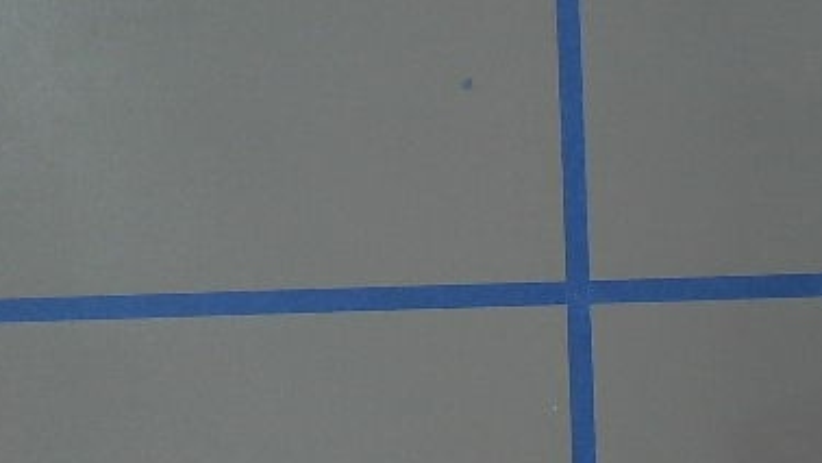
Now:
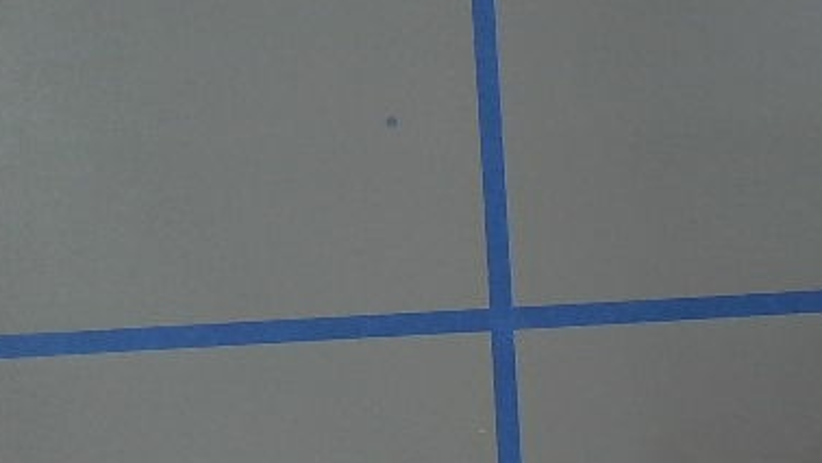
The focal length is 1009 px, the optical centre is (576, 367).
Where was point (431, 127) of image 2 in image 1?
[509, 90]
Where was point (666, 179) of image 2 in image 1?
[753, 150]
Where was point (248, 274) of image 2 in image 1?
[318, 240]
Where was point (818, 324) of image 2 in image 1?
out of view
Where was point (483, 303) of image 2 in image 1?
[559, 275]
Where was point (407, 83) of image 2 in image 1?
[485, 44]
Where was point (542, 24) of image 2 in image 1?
out of view
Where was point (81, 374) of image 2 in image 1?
[146, 339]
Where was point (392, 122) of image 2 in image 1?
[468, 85]
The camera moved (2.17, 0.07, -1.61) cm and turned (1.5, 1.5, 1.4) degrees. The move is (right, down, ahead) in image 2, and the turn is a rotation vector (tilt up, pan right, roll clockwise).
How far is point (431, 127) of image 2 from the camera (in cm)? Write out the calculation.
Same point in image 1: (509, 90)
Lens distortion: small
Corrected for the turn = (509, 90) rotated by (-1.5, -1.5, -1.4) degrees = (477, 120)
Parallax in x = 477 - 431 = 46 px
Pixels from centre = 477 - 576 = -99 px
Depth = (focal length * move right - pixels from centre * move ahead) / parallax = (1009 * 2.17 - (-99) * (-1.61)) / 46 = (2189.53 - 159.39) / 46 = 2030.14 / 46 = 44.1 cm
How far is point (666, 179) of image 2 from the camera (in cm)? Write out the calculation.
Same point in image 1: (753, 150)
Lens distortion: small
Corrected for the turn = (753, 150) rotated by (-1.5, -1.5, -1.4) degrees = (720, 174)
Parallax in x = 720 - 666 = 54 px
Pixels from centre = 720 - 576 = 144 px
Depth = (focal length * move right - pixels from centre * move ahead) / parallax = (1009 * 2.17 - 144 * (-1.61)) / 54 = (2189.53 - (-231.84)) / 54 = 2421.37 / 54 = 44.8 cm
